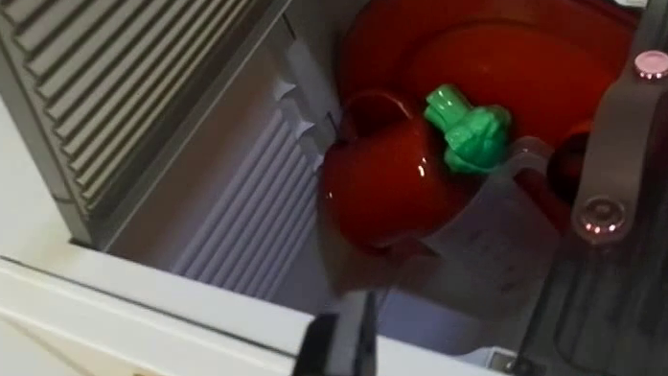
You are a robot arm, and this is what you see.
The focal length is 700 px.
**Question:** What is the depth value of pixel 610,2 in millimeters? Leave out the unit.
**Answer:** 349

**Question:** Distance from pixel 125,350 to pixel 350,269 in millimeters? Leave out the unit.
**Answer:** 305

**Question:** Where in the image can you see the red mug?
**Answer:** 394,180

